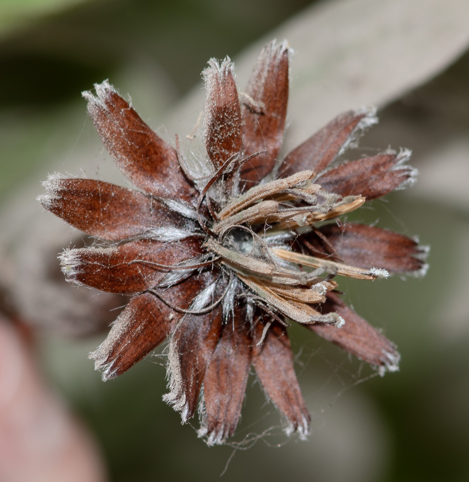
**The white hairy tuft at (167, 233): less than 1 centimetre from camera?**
No

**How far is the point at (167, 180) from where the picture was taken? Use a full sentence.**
From the lens, the point at (167, 180) is about 2.4 centimetres away.

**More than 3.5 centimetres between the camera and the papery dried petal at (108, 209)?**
No

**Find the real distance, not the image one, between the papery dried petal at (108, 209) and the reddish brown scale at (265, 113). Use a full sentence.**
In the real scene, the papery dried petal at (108, 209) and the reddish brown scale at (265, 113) are separated by 0.6 centimetres, point to point.

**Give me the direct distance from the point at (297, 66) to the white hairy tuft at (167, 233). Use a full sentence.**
As the crow flies, the point at (297, 66) to the white hairy tuft at (167, 233) is 1.2 centimetres.

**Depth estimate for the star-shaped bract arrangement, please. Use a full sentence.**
Along the camera's viewing axis, the star-shaped bract arrangement is 2.5 centimetres out.

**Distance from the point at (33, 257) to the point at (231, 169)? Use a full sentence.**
The real-world distance between the point at (231, 169) and the point at (33, 257) is approximately 1.2 centimetres.

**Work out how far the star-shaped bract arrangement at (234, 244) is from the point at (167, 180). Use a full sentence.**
A straight line from the star-shaped bract arrangement at (234, 244) to the point at (167, 180) would be 0.3 centimetres long.

